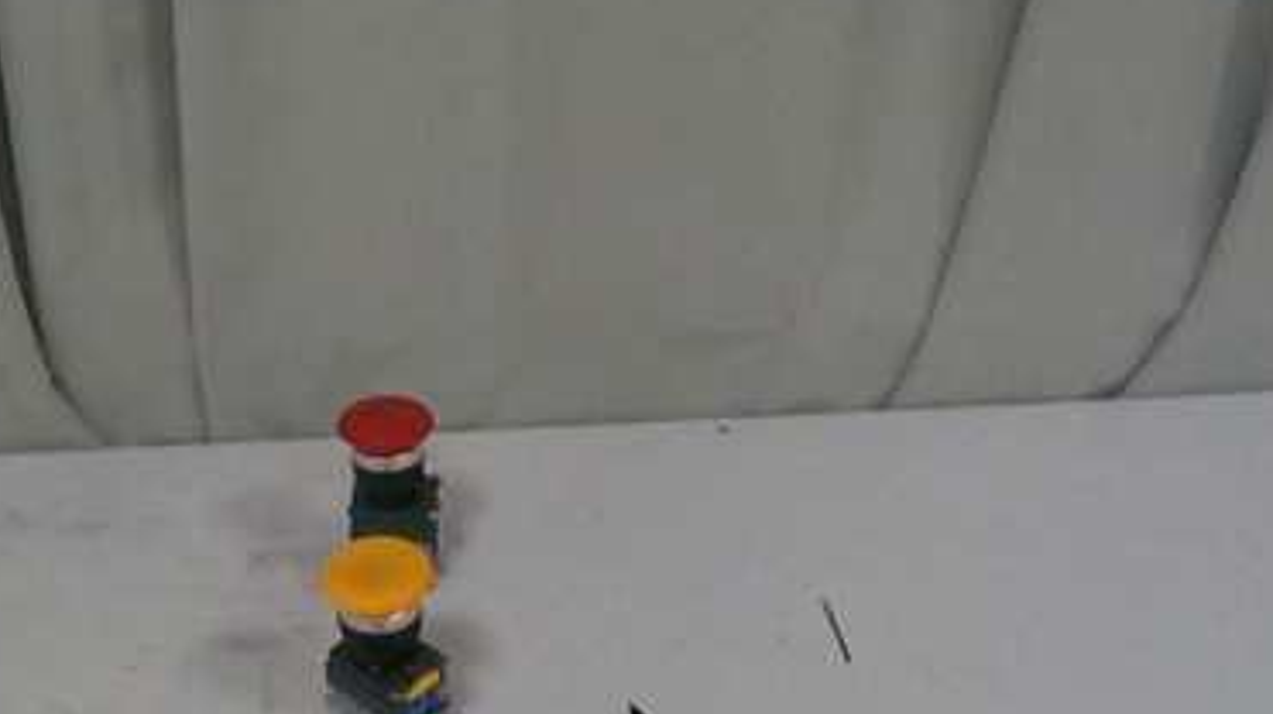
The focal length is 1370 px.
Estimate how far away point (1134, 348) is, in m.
0.65
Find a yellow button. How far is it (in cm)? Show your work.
Pixel: (375, 574)
Endpoints: (324, 578), (434, 578)
Span in the image = 434 - 324 = 110 px
Real span ≈ 3.6 cm
Distance from the camera = focal length · real span / span in the image = 1370 · 3.6 / 110 = 44.8 cm
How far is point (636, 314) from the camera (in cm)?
62.4
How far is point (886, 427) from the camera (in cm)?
66.3
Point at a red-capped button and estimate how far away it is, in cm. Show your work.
Pixel: (389, 427)
Endpoints: (337, 427), (430, 427)
Span in the image = 430 - 337 = 93 px
Real span ≈ 3.6 cm
Distance from the camera = focal length · real span / span in the image = 1370 · 3.6 / 93 = 53.0 cm
